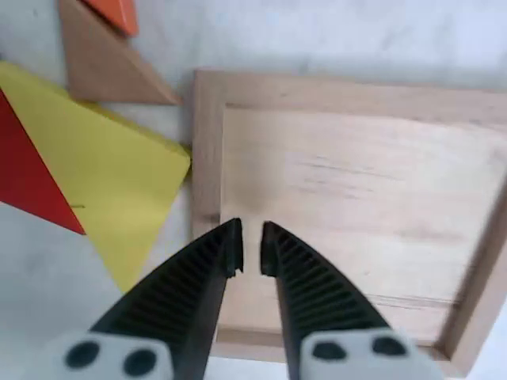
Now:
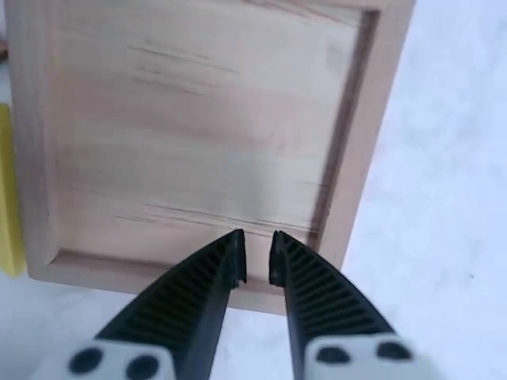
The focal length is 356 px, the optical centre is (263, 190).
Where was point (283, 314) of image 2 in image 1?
hidden
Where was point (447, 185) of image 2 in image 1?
out of view
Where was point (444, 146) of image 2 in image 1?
out of view
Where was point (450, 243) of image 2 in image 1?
out of view
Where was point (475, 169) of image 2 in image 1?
out of view
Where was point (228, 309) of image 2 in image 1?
hidden
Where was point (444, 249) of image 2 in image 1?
out of view
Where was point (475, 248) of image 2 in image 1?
out of view
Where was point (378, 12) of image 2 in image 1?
out of view
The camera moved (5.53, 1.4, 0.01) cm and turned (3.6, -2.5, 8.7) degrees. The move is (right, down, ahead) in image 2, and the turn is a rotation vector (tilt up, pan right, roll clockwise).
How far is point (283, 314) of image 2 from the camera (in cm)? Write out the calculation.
Same point in image 1: hidden, so can't triangulate
Estimated depth ~ 14.7 cm
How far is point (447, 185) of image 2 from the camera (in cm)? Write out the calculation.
Same point in image 1: out of view, so can't triangulate
Estimated depth ~ 13.1 cm
